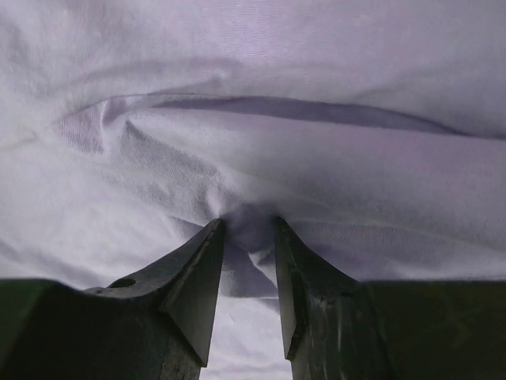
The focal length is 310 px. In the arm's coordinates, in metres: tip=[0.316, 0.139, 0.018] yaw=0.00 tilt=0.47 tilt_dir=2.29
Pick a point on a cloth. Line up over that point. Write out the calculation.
Cloth: pixel (156, 118)
Spot straight below the gripper: (252, 219)
Offset right in the image: about -0.044 m
Offset up in the image: about 0.048 m
Image right, in the arm's axes = (cos(yaw), sin(yaw)) = (cos(0.00), sin(0.00)) = (1.000, 0.000)
Image up, in the arm's axes = (-sin(yaw), cos(yaw)) = (0.000, 1.000)
Move = offset right * image right + offset up * image up = -0.044 * (1.000, 0.000) + 0.048 * (0.000, 1.000) = (-0.044, 0.048) m
New position = tip + move = (0.316, 0.139) + (-0.044, 0.048) = (0.272, 0.187) m
Length of the move = sqrt((-0.044)^2 + 0.048^2) = 0.065 m
Lined up before the move (within 0.02 m)? 0.065 >= 0.02, so no
